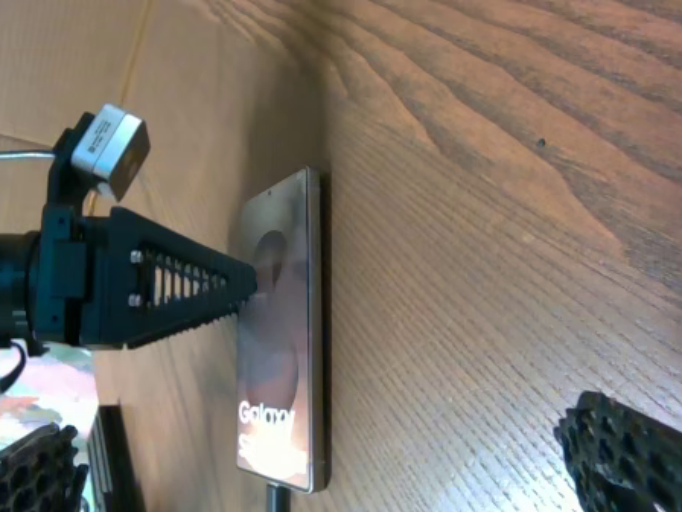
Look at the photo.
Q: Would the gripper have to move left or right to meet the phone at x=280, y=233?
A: Left
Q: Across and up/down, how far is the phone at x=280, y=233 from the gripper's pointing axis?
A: Left: 1.2 centimeters; down: 2.2 centimeters
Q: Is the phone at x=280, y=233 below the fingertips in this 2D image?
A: No
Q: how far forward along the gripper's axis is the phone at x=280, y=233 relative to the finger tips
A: Roughly 18.2 centimeters
